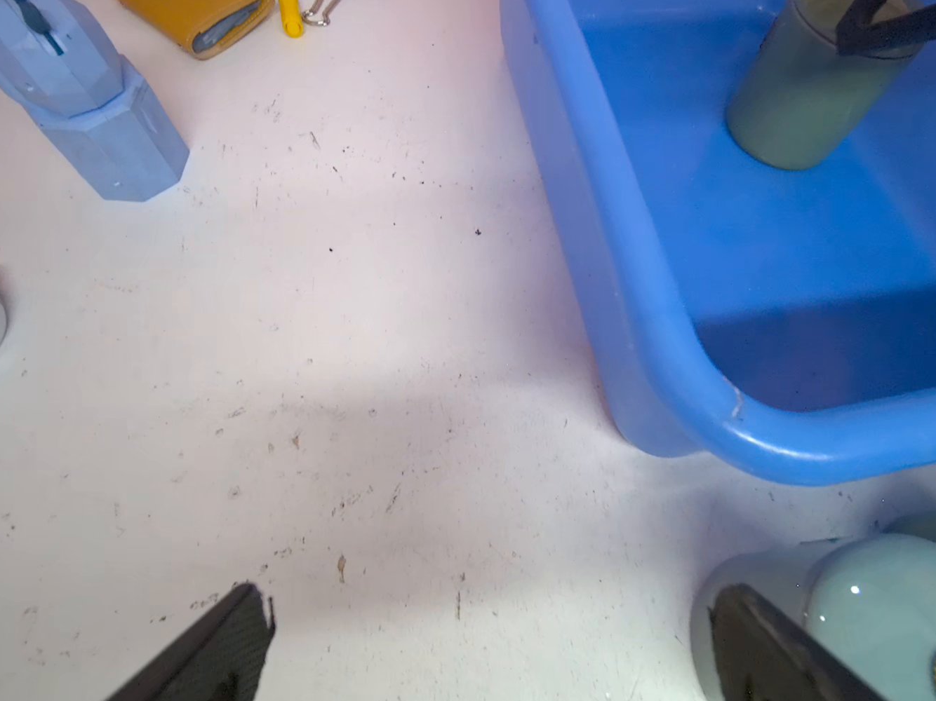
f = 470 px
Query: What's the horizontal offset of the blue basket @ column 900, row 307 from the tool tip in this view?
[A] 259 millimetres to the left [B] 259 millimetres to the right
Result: B
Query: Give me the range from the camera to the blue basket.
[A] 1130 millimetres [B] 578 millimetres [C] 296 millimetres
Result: C
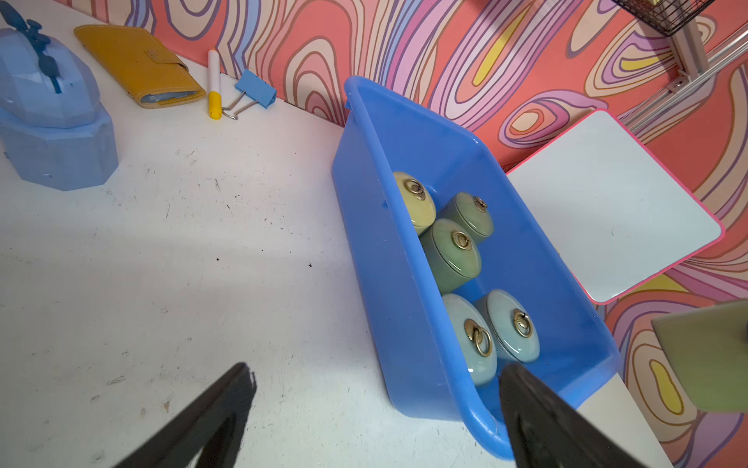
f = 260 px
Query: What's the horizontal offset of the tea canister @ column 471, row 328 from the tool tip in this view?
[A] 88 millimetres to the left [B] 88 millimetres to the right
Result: B
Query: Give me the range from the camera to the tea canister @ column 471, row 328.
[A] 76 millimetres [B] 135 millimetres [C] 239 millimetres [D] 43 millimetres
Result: C
